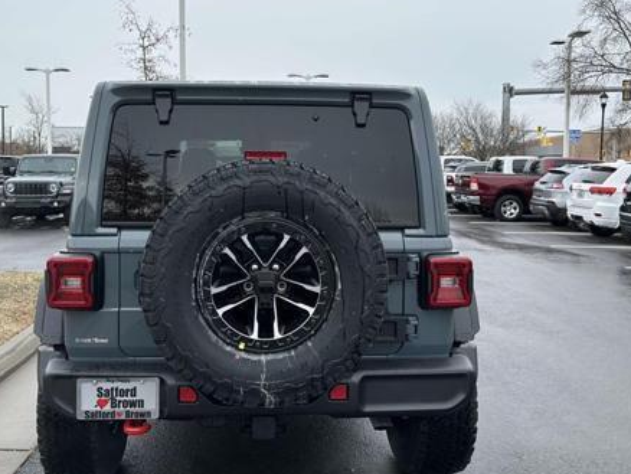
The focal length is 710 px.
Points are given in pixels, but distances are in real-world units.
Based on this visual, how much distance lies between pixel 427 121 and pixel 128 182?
1386 millimetres

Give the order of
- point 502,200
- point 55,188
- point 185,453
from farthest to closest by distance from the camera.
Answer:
point 502,200 > point 55,188 > point 185,453

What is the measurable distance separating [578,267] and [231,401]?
1041 cm

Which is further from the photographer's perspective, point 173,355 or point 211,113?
point 211,113

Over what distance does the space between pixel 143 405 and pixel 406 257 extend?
1.27 m

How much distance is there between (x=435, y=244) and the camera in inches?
124

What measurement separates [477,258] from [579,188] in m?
4.79

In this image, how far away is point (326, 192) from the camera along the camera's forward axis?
2753 millimetres

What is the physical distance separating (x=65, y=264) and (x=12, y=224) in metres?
17.2

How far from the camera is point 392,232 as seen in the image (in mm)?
3143

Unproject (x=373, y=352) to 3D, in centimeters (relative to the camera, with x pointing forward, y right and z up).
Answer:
(309, 25, -50)

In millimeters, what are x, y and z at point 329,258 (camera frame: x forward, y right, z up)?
(2756, 52, -83)

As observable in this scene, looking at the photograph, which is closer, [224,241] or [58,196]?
[224,241]

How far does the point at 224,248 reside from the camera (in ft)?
8.93

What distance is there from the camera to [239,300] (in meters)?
2.76

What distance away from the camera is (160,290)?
104 inches

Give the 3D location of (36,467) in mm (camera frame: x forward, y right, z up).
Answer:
(3777, -1509, -1249)

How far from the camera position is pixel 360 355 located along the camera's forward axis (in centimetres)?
283

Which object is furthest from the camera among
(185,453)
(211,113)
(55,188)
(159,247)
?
(55,188)

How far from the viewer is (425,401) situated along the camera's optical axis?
3056 millimetres

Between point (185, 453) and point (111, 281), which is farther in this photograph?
point (185, 453)

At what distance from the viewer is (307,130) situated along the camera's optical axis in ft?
10.7

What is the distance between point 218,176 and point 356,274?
0.65 metres
